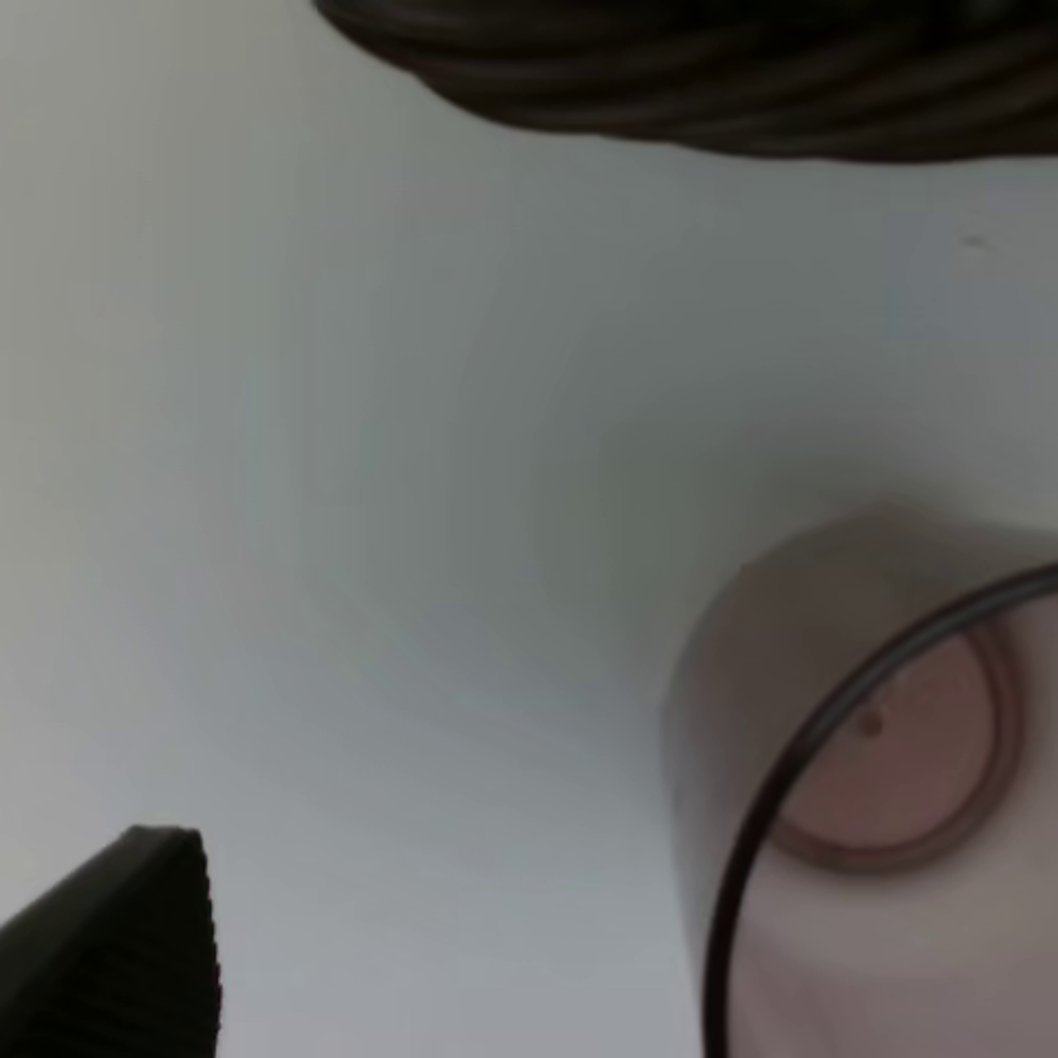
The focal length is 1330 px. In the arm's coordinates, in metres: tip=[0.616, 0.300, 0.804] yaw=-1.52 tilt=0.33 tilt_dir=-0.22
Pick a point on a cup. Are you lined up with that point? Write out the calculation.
Cup: at (931, 818)
Where the gripper would land: (586, 698)
Offset right in the image: about 0.052 m
Offset up in the image: about -0.019 m
Image right, in the arm's axes = (cos(yaw), sin(yaw)) = (cos(-1.52), sin(-1.52)) = (0.051, -0.999)
Image up, in the arm's axes = (-sin(yaw), cos(yaw)) = (0.999, 0.051)
Move = offset right * image right + offset up * image up = 0.052 * (0.051, -0.999) + (-0.019) * (0.999, 0.051) = (-0.016, -0.053) m
New position = tip + move = (0.616, 0.300) + (-0.016, -0.053) = (0.600, 0.247) m
Distance to move = sqrt((-0.016)^2 + (-0.053)^2) = 0.055 m
Lined up (within 0.02 m)? 0.055 >= 0.02, so no
